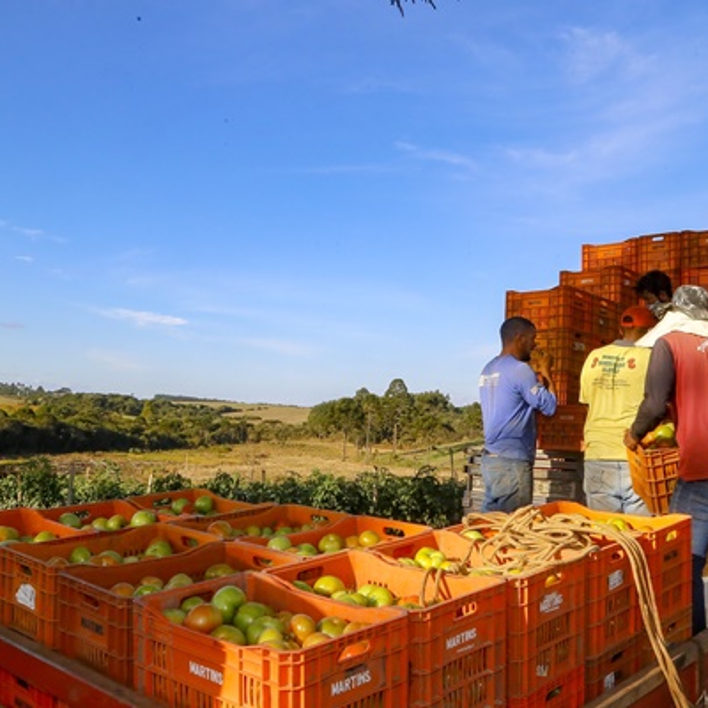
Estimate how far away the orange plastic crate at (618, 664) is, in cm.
307.0
